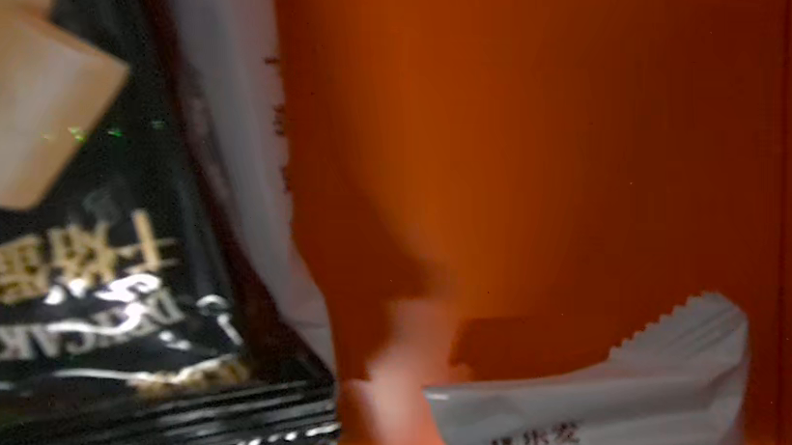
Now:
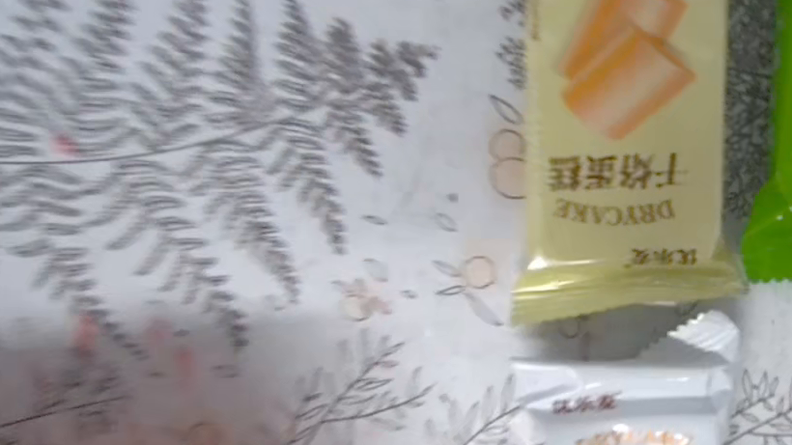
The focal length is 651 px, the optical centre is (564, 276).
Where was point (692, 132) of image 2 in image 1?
out of view
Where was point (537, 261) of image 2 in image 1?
out of view
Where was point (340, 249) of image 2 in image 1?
out of view
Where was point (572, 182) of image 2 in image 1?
out of view
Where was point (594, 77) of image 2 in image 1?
out of view
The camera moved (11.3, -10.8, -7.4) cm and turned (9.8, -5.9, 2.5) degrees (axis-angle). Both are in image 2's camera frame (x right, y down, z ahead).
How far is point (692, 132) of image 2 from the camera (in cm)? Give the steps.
In image 1: out of view, so can't triangulate
Depth ~ 14.3 cm
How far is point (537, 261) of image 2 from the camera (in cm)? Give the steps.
In image 1: out of view, so can't triangulate
Depth ~ 15.2 cm
